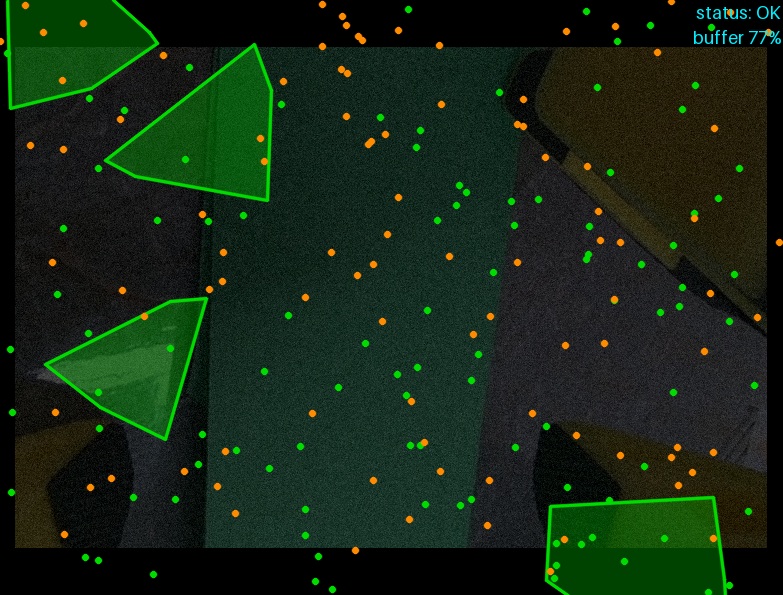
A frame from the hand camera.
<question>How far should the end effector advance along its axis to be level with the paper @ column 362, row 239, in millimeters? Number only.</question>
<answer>40</answer>
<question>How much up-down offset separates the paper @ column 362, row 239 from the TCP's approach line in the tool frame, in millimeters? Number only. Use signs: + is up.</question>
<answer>+16</answer>
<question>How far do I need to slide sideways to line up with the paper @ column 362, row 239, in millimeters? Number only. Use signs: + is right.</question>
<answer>+6</answer>
